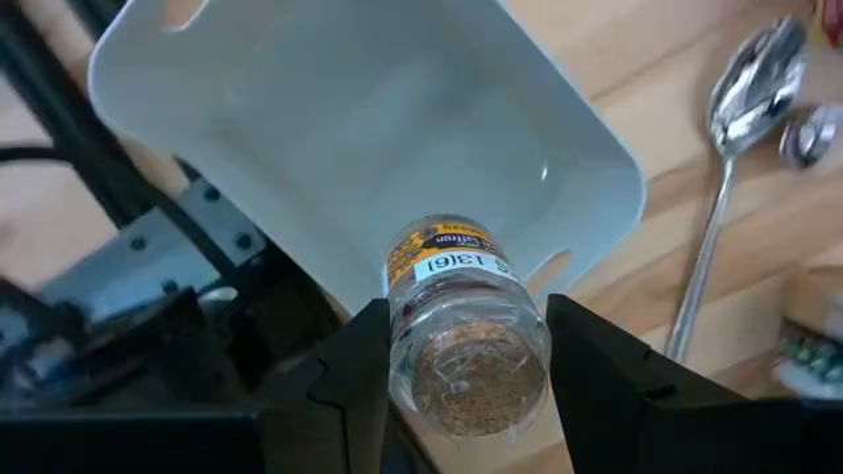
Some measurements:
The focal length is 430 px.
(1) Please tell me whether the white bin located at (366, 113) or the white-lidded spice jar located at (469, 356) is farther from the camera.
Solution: the white bin
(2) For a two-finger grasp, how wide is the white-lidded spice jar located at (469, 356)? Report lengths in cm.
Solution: 3.3 centimeters
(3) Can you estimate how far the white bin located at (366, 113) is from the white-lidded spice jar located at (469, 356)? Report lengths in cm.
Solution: 18.4 centimeters
